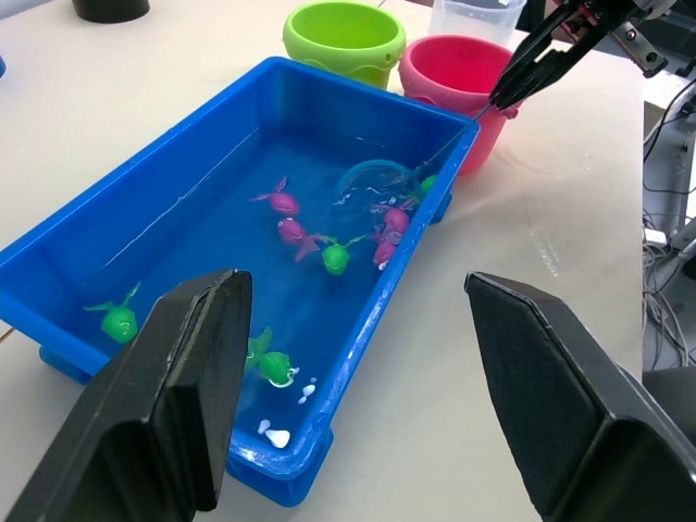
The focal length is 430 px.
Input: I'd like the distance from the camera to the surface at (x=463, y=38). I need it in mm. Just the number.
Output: 425
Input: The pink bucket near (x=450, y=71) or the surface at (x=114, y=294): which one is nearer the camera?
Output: surface at (x=114, y=294)
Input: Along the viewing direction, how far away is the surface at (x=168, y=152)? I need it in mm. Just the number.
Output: 302
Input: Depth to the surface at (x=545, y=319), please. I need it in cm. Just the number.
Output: 6.9
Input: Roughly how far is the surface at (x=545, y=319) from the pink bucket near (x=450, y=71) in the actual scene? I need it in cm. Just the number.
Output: 42.4
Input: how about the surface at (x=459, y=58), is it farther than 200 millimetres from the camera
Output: yep
